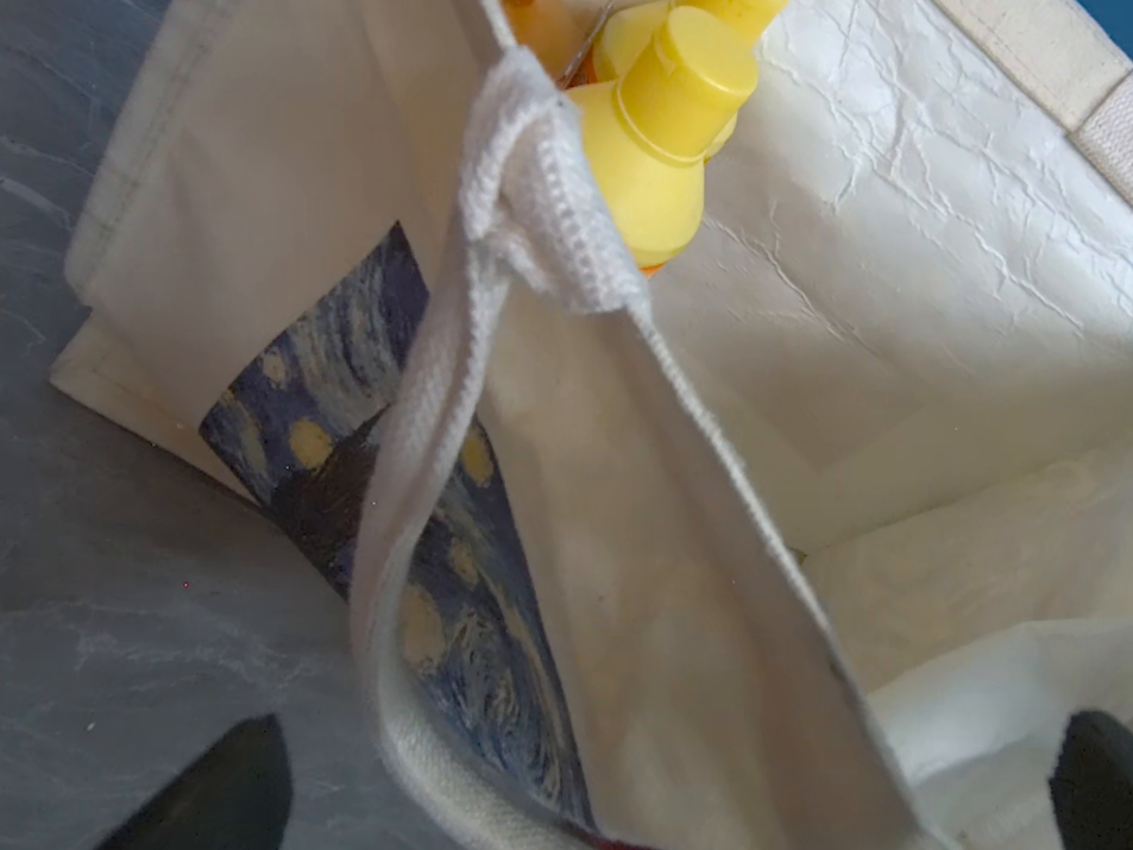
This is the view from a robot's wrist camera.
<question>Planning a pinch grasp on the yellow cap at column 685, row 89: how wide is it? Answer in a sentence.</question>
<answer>My estimate is 28 mm.</answer>
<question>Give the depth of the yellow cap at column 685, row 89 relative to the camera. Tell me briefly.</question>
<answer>About 202 mm.</answer>
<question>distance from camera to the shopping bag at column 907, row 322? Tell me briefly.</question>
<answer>Looks like 330 mm.</answer>
